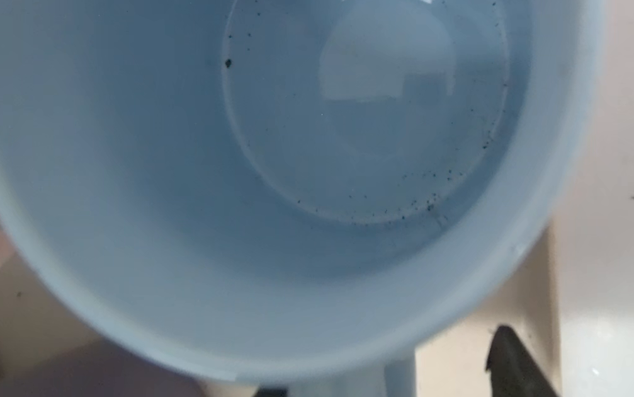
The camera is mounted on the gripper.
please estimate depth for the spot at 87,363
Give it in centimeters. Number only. 16.4
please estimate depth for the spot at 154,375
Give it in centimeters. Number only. 16.6
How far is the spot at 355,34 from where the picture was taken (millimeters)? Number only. 132
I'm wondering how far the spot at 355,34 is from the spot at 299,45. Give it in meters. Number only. 0.019
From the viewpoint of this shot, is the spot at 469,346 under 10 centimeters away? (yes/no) No
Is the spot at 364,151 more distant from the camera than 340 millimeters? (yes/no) No
